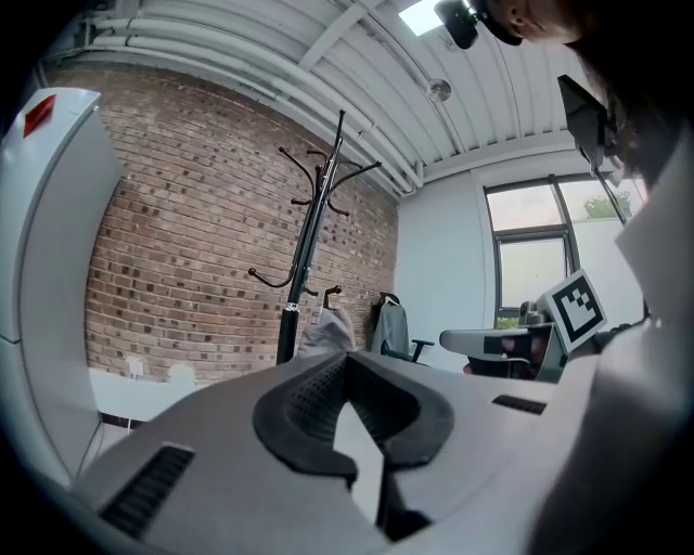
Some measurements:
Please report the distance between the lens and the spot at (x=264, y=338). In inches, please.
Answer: 39.3 in from the camera.
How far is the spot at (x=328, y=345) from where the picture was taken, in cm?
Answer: The depth is 36.9 cm.
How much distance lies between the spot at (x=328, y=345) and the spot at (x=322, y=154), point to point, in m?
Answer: About 0.756 m, straight-line.
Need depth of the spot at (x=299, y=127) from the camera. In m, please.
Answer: It's 1.176 m away.
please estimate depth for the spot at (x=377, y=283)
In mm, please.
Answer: 1863 mm.
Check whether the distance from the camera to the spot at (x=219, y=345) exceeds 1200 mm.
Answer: nope
